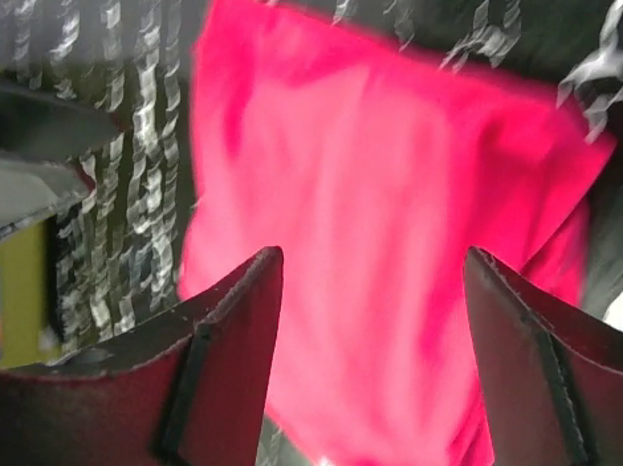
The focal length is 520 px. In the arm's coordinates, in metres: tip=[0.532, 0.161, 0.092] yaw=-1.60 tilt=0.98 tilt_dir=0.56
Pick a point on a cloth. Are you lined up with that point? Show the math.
Cloth: pixel (347, 152)
Where the gripper would land if lowered straight down: (446, 237)
Gap right in the image ≈ -0.049 m
Gap up in the image ≈ 0.029 m
Image right, in the arm's axes = (cos(yaw), sin(yaw)) = (cos(-1.60), sin(-1.60)) = (-0.029, -1.000)
Image up, in the arm's axes = (-sin(yaw), cos(yaw)) = (1.000, -0.029)
Move = gap right · image right + gap up · image up = -0.049 · (-0.029, -1.000) + 0.029 · (1.000, -0.029) = (0.030, 0.048) m
New position = tip + move = (0.532, 0.161) + (0.030, 0.048) = (0.562, 0.209) m
Length of the move = √(0.030² + 0.048²) = 0.057 m
Lined up (within 0.02 m)? 0.057 ≥ 0.02, so no
